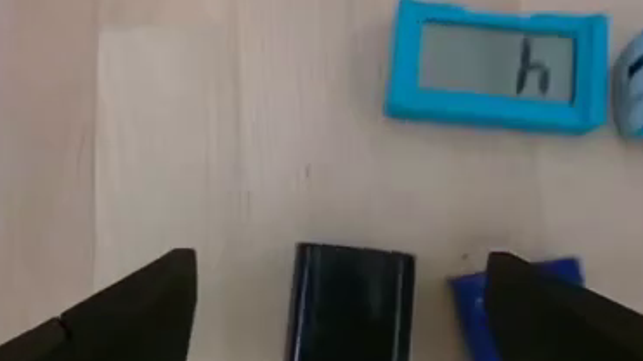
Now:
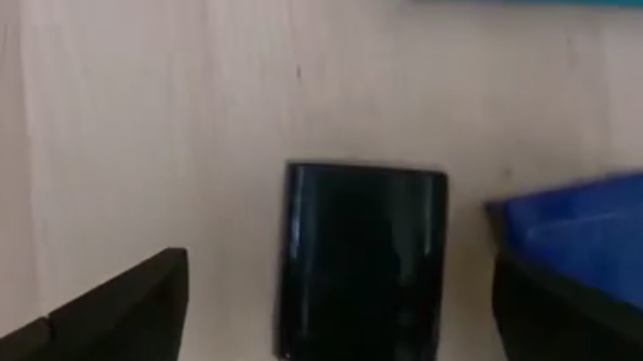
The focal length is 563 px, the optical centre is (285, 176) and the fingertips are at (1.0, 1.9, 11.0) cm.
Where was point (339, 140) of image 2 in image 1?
[337, 228]
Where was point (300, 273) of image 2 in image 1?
[305, 326]
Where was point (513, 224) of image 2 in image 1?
[465, 295]
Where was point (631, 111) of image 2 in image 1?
[559, 213]
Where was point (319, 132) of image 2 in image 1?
[322, 222]
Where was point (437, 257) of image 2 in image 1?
[406, 319]
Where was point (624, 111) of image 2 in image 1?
[554, 213]
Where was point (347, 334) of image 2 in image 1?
out of view
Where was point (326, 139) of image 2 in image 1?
[327, 227]
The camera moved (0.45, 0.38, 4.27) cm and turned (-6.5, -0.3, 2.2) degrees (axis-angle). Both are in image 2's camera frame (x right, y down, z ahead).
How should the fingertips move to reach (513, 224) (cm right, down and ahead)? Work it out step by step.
In image 1: (465, 295)
Lens distortion: small
Without the rotation = (465, 295) rotated by (6.5, 0.3, -2.2) degrees = (468, 223)
Shift in x = 468 − 513 = -45 px
Pixels from centre = 468 − 285 = 183 px
Depth = (focal length × move right − pixels from centre × move ahead) / shift = (563 × 0.45 − 183 × 4.27) / (-45) = (253.35 − 781.41) / (-45) = -528.06 / (-45) = 11.7 cm
Right of the camera = (x − centre x) × depth / focal length = (513 − 285) × 11.7 / 563 = 4.7 cm
Down from the camera = (y − centre y) × depth / focal length = (224 − 176) × 11.7 / 563 = 1.0 cm
Offset = (right, down, depth) − fingertips = (4.7, 1.0, 11.7) − (1.0, 1.9, 11.0) = (3.7, -0.9, 0.7) cm
If I closed now, would that point be between the fingertips? maybe
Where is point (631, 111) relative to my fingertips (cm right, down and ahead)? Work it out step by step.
In image 1: (559, 213)
Lens distortion: small
Without the rotation = (559, 213) rotated by (6.5, 0.3, -2.2) degrees = (563, 138)
Shift in x = 563 − 631 = -68 px
Pixels from centre = 563 − 285 = 278 px
Depth = (focal length × move right − pixels from centre × move ahead) / shift = (563 × 0.45 − 278 × 4.27) / (-68) = (253.35 − 1187.06) / (-68) = -933.71 / (-68) = 13.7 cm
Right of the camera = (x − centre x) × depth / focal length = (631 − 285) × 13.7 / 563 = 8.4 cm
Down from the camera = (y − centre y) × depth / focal length = (111 − 176) × 13.7 / 563 = -1.6 cm
Offset = (right, down, depth) − fingertips = (8.4, -1.6, 13.7) − (1.0, 1.9, 11.0) = (7.4, -3.5, 2.7) cm
If I closed now, would that point be between the fingertips? no
